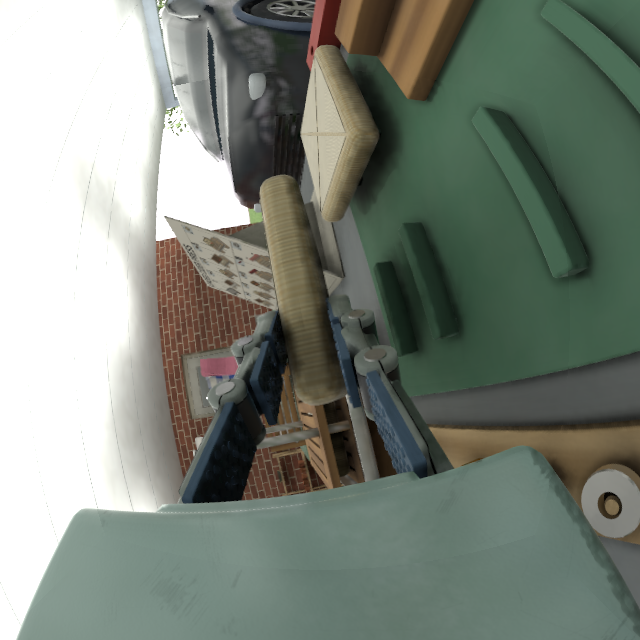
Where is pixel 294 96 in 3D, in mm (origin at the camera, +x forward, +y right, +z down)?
(1586, -154, -1347)

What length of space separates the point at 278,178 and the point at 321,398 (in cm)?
13.8

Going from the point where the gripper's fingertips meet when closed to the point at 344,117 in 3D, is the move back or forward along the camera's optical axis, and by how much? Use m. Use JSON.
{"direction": "forward", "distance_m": 0.050}

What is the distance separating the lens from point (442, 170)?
0.188 meters

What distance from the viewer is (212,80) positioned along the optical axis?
70.44 inches

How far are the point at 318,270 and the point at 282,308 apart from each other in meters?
0.032

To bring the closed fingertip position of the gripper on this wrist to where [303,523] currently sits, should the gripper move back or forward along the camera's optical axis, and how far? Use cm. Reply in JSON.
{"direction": "back", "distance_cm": 13.0}

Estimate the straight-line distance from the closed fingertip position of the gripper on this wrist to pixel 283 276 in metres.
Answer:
0.037

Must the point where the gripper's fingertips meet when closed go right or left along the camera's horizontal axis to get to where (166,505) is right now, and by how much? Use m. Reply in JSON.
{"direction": "left", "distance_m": 0.025}

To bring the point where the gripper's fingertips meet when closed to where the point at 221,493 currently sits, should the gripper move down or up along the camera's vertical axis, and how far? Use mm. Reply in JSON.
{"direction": "down", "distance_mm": 42}

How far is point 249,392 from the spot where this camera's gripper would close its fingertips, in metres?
0.052

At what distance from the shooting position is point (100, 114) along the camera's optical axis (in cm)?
252.3

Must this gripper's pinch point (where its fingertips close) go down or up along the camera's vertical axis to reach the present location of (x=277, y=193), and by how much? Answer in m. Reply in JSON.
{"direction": "up", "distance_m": 0.089}

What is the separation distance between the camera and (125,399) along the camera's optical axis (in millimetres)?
2827

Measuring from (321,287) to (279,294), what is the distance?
0.024 metres

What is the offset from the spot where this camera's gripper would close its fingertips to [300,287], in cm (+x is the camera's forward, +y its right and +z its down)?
(0.2, -0.4, -2.7)

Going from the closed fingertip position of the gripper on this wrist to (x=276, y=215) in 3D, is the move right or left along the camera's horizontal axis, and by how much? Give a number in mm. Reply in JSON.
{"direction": "left", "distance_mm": 19}

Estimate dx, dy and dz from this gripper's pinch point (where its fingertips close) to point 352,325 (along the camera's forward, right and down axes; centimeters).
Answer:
(-2.8, 2.1, -0.7)

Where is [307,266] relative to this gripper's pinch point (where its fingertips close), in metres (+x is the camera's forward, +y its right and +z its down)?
(0.006, 0.000, -0.039)

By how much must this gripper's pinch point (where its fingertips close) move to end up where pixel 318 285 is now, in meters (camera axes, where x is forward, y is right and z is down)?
(0.006, 0.006, -0.029)
